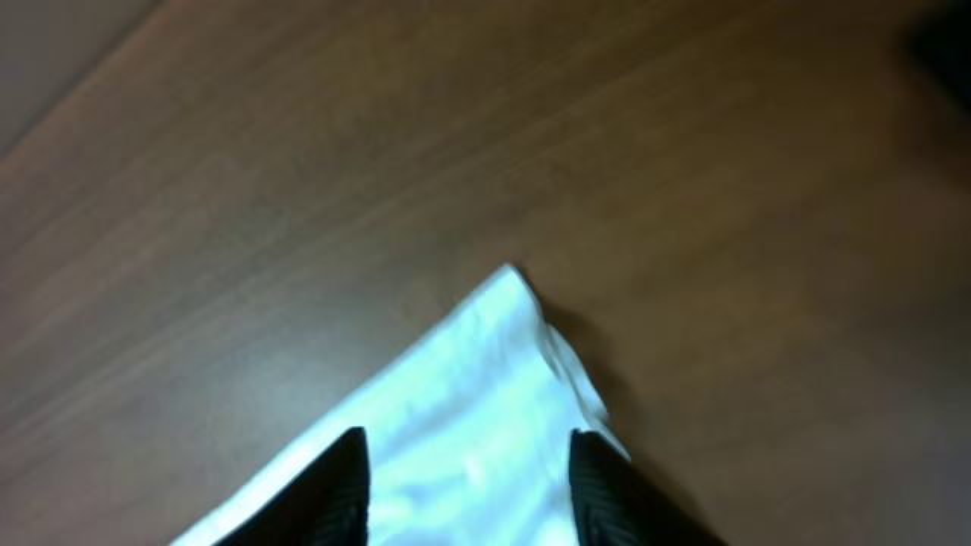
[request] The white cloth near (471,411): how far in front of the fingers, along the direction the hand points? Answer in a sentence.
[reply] The remaining forward travel before the fingers are even with the white cloth near (471,411) is 11.7 cm.
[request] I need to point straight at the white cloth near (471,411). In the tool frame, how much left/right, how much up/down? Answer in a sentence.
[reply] To center the white cloth near (471,411) on the tool axis, the gripper moves 0.5 cm left and 9.0 cm down.
